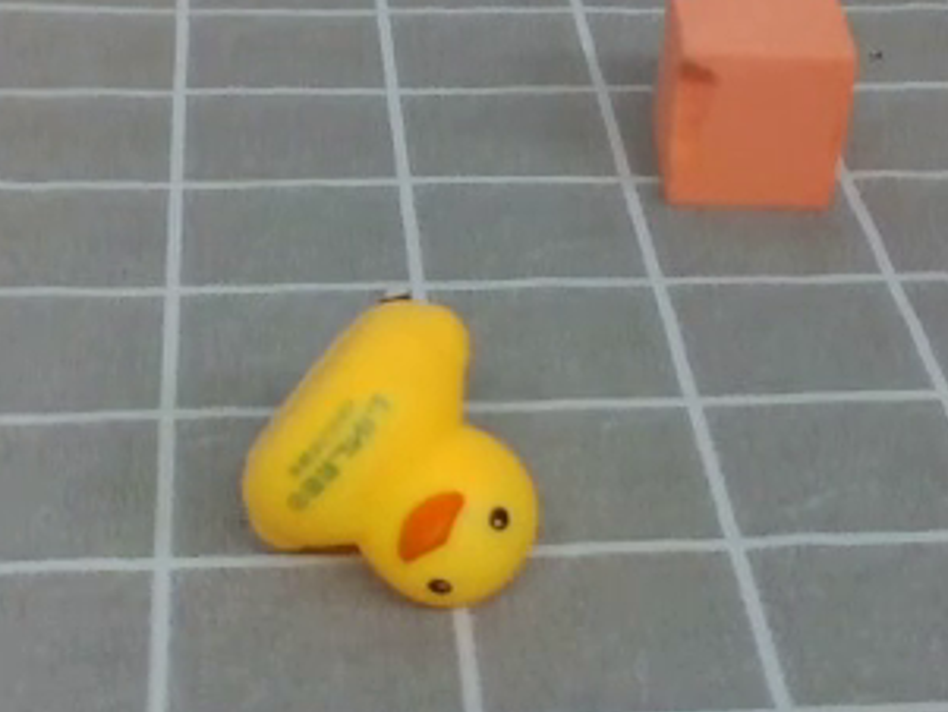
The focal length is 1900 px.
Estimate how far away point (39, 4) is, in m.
0.469
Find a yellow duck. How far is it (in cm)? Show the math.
Position in the image: (388, 477)
Edge pixels: (299, 382), (528, 554)
Span in pixels = √((528 − 299)² + (554 − 382)²) = 286 px
Actual span ≈ 4.6 cm
Depth = focal length × actual span / span in pixels = 1900 × 4.6 / 286 = 30.6 cm
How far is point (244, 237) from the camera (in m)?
0.396
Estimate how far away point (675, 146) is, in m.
0.407
